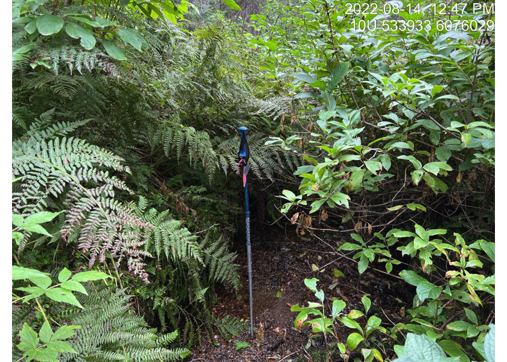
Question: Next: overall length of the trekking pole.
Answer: 1.16 m

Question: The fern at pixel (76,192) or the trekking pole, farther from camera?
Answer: the trekking pole

